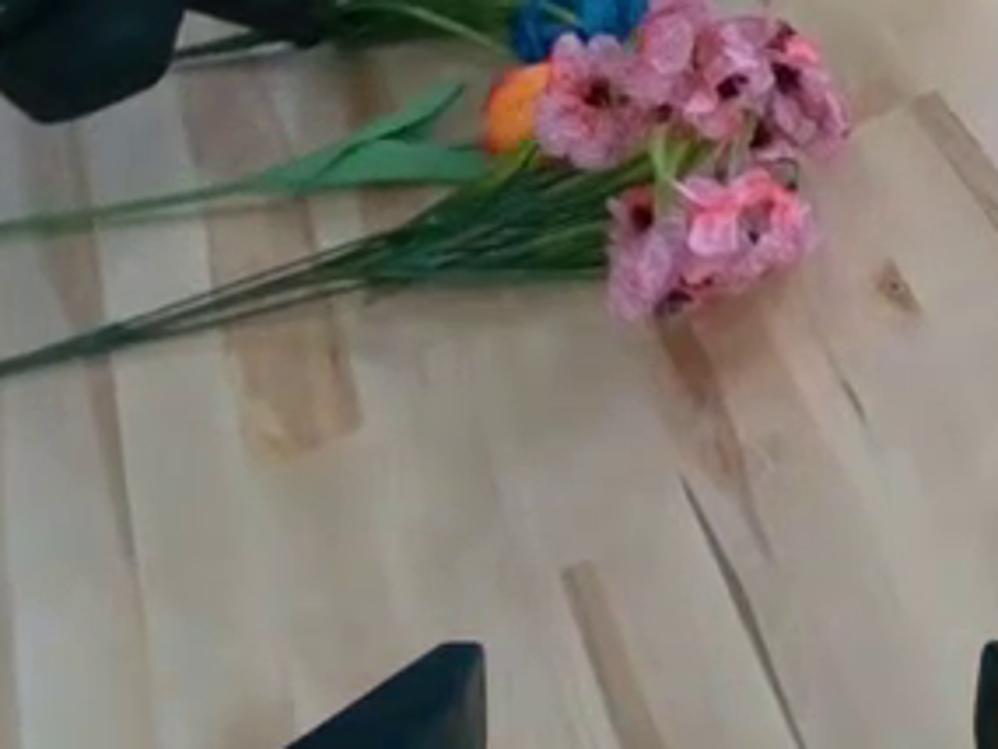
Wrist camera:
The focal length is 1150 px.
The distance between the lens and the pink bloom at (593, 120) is 32.1 cm.
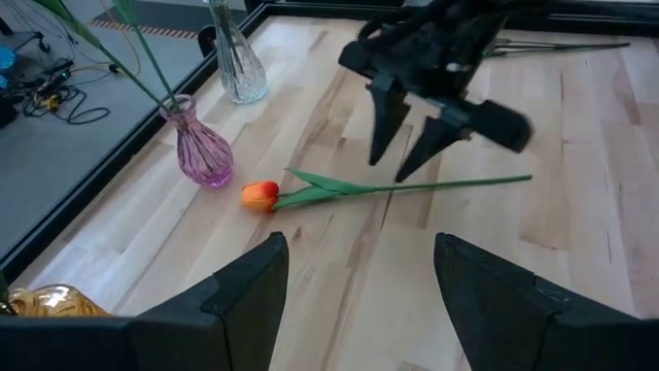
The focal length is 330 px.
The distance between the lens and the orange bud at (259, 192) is 36.6 cm.
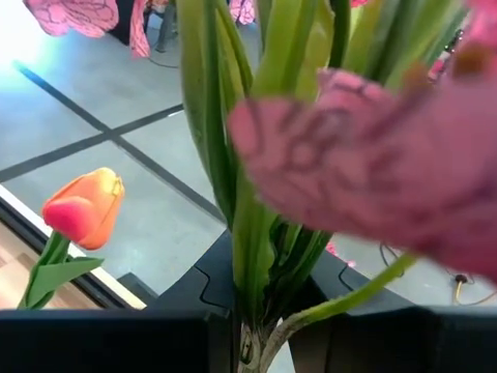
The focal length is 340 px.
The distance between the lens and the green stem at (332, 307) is 6.2 cm.
